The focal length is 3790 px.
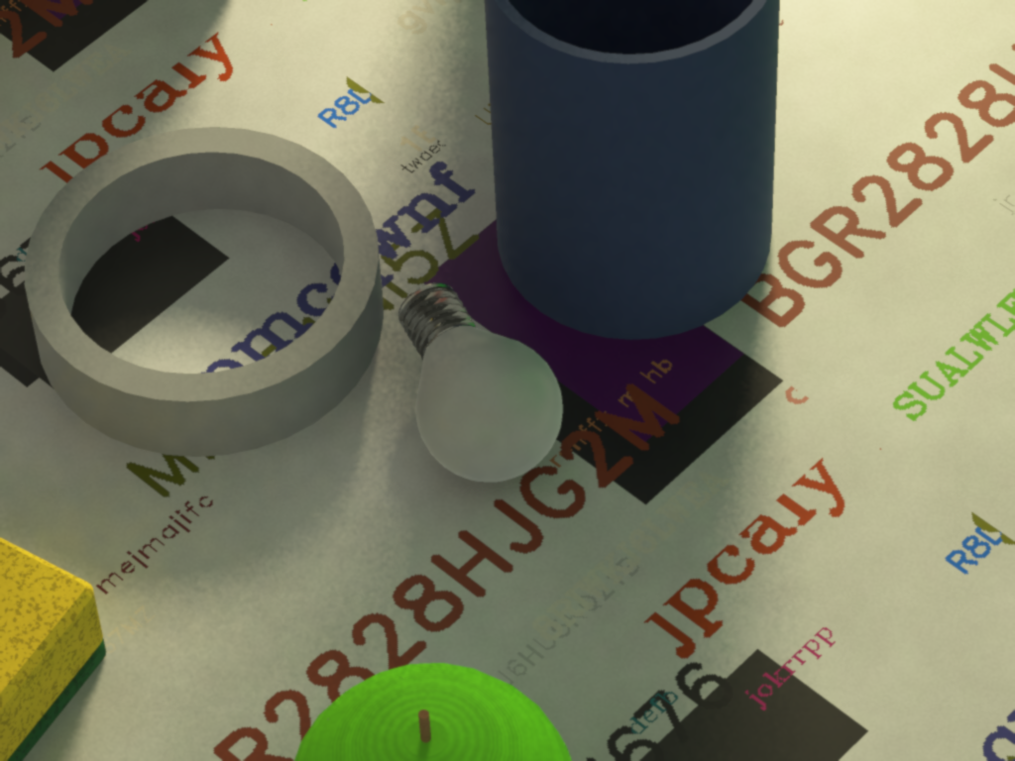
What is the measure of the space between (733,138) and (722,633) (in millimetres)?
126

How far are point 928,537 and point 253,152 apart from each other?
0.212 metres

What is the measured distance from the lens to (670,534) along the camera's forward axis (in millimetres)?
975

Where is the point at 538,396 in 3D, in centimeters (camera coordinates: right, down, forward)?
(0.8, 0.4, 96.4)

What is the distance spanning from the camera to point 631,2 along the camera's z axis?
101.5 cm

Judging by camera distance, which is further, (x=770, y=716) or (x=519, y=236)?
(x=519, y=236)

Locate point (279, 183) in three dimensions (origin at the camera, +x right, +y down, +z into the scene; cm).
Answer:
(-6.2, -5.4, 103.0)

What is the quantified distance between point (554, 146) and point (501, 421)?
7.1 cm

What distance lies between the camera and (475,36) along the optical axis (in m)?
1.083

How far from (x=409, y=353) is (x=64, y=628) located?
0.136m

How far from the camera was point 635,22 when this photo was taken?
1.021m

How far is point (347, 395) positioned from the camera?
1.006 m

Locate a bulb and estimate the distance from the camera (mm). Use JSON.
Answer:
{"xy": [478, 391], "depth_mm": 960}

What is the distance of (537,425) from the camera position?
96.4 cm

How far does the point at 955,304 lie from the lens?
1.018 meters

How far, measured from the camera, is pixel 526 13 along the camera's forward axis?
99.8 centimetres

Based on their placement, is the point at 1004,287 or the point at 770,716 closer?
the point at 770,716
